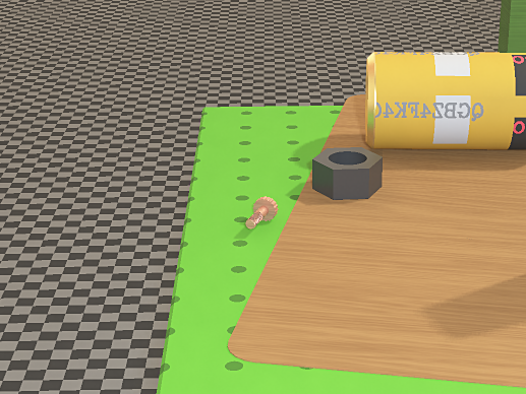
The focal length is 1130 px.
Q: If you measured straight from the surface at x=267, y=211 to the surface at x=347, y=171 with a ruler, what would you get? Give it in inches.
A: 2.4
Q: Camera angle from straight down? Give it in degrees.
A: 68
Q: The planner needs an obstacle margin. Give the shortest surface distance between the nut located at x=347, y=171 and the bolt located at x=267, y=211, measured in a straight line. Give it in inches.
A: 1.7
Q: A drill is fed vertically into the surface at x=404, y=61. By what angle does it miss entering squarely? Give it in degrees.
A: 18
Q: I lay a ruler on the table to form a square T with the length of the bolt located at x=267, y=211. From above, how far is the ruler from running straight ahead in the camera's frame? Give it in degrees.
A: 69
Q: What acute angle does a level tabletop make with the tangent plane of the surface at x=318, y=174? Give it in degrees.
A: 90
